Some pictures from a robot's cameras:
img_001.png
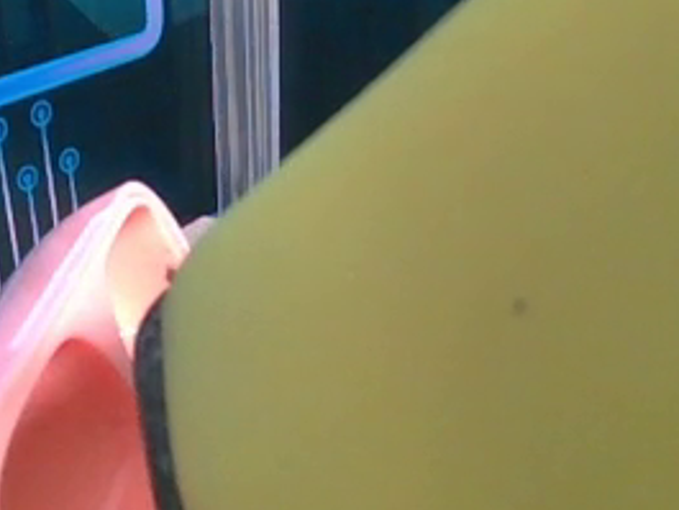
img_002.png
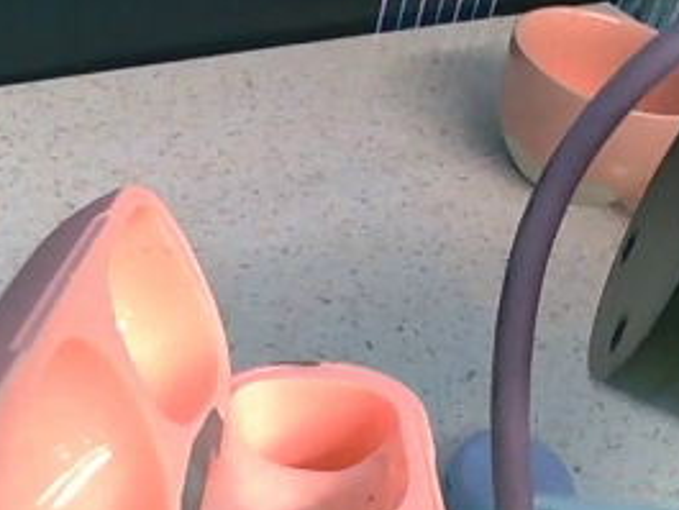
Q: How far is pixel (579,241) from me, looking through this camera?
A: Looks like 21.5 in.
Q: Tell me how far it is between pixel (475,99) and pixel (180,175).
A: roughly 8.8 in
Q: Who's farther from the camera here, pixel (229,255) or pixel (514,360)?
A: That's pixel (229,255).
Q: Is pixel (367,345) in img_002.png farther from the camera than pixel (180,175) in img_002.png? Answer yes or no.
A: No.
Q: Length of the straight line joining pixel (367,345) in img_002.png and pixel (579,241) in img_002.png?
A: Approximately 6.3 in.
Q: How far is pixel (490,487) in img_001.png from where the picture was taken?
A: Roughly 1.5 in from the viewpoint.
